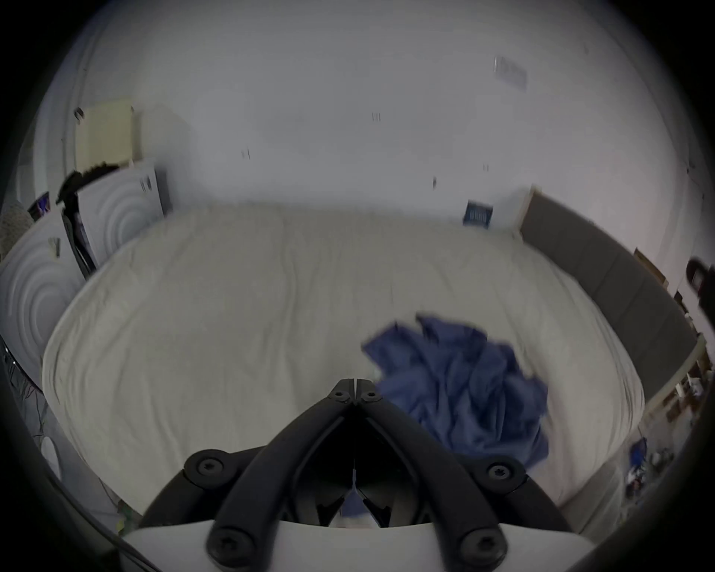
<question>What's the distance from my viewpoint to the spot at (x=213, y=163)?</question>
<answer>85.6 centimetres</answer>
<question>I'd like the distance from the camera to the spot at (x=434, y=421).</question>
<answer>24.6 centimetres</answer>
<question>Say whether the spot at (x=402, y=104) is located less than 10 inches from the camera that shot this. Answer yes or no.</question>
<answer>No</answer>
